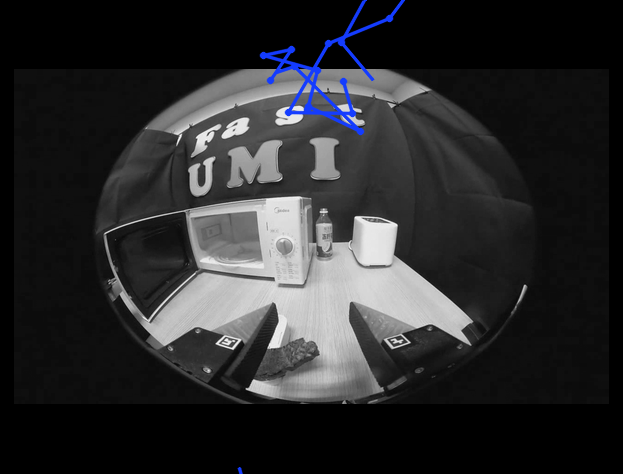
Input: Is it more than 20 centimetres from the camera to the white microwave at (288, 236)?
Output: yes
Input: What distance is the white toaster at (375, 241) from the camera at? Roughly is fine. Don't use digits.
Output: forty-one centimetres
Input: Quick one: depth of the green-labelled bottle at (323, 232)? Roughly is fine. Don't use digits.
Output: forty-nine centimetres
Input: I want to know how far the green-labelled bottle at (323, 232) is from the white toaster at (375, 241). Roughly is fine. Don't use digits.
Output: seventeen centimetres
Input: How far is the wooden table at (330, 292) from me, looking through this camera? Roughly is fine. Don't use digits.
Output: thirty-four centimetres
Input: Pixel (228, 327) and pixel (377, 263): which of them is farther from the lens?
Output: pixel (377, 263)
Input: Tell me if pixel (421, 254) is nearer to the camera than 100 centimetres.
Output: yes
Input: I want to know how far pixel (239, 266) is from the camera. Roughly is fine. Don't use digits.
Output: forty centimetres
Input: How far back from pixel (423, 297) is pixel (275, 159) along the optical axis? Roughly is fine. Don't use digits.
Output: thirty-nine centimetres
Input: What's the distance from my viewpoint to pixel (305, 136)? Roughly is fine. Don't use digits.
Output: sixty centimetres
